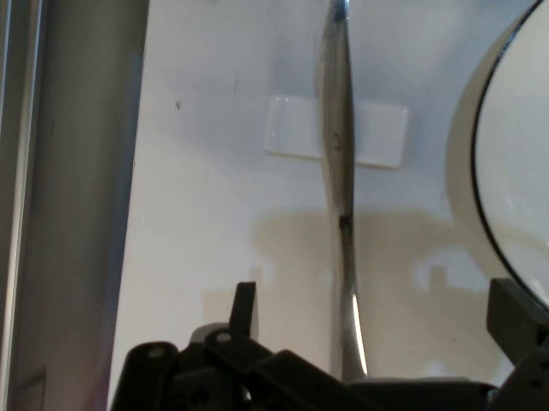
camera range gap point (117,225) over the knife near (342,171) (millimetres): 286
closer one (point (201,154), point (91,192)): point (201,154)
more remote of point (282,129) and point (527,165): point (282,129)
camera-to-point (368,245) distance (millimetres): 280
